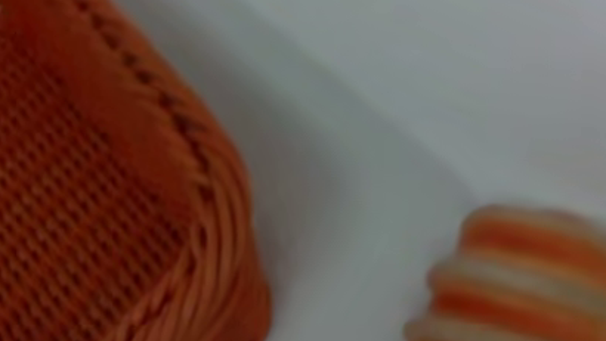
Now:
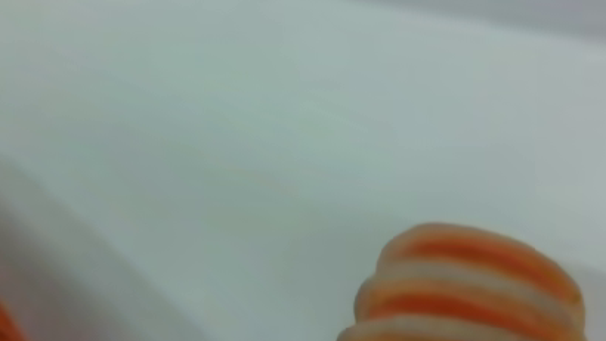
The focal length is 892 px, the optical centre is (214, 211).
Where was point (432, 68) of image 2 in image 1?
out of view
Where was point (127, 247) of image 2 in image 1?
[325, 48]
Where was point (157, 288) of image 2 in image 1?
[360, 92]
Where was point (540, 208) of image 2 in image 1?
out of view
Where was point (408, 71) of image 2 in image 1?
out of view
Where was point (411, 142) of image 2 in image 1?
out of view
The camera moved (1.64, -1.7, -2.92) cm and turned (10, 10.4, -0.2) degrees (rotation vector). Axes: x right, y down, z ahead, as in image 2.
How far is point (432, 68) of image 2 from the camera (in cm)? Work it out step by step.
In image 1: out of view, so can't triangulate
Depth ≈ 37.4 cm
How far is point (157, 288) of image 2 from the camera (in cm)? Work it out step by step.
In image 1: (360, 92)
Lens distortion: small
Corrected for the turn = (360, 92) rotated by (-10, -10.4, 0.2) degrees = (196, 250)
Shift in x = 196 - 157 = 39 px
Pixels from centre = 196 - 214 = -18 px
Depth = (focal length · move right - pixels from centre · move ahead) / shift = (892 · 1.64 - (-18) · (-2.92)) / 39 = (1462.88 - 52.56) / 39 = 1410.32 / 39 = 36.2 cm
